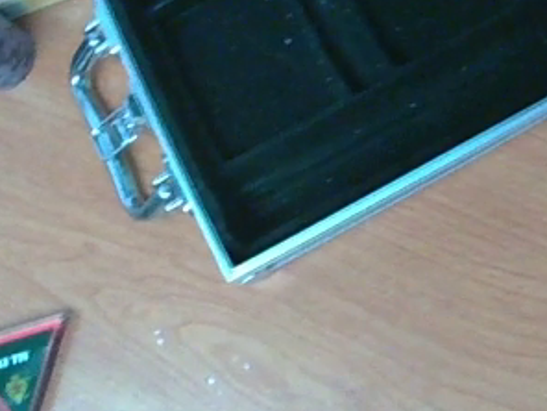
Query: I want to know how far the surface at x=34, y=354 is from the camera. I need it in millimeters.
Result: 387mm.
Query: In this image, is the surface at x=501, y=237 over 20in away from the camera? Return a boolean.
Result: False
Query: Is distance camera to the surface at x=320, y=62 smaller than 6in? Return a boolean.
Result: False
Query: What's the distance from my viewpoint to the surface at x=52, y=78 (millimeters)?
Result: 416mm.
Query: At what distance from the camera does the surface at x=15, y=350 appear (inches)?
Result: 15.3in.
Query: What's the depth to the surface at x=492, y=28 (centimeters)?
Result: 34.0cm.
